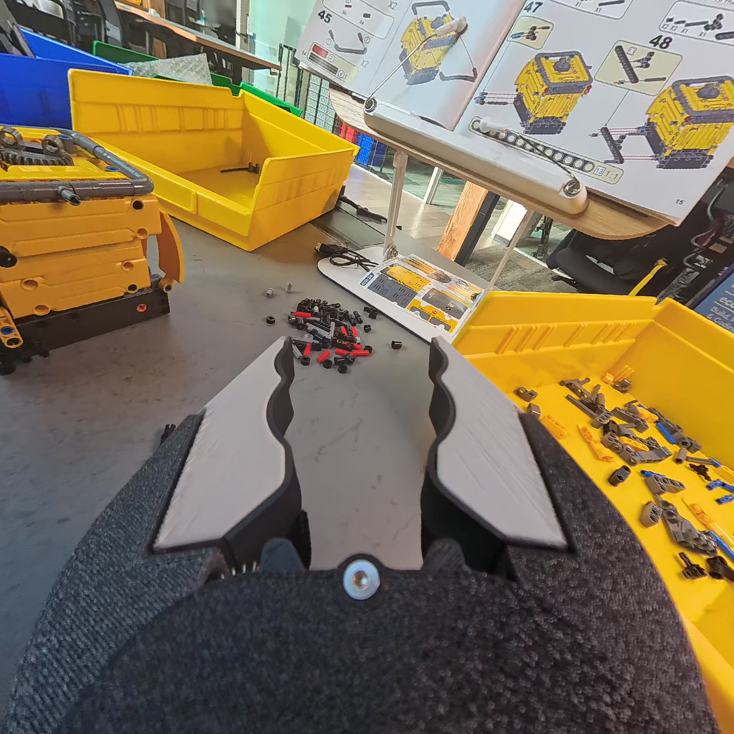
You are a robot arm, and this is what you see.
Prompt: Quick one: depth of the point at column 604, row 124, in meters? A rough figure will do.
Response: Roughly 0.24 m from the viewpoint.

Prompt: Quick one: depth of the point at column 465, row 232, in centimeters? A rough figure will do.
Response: 248 cm from the camera.

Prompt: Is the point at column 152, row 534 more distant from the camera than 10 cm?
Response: no

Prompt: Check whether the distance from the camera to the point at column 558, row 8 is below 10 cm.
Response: no

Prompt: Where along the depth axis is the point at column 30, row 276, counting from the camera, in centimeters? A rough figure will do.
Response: It's about 17 cm away.

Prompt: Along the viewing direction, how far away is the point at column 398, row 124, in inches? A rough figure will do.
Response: Somewhere near 11 in.

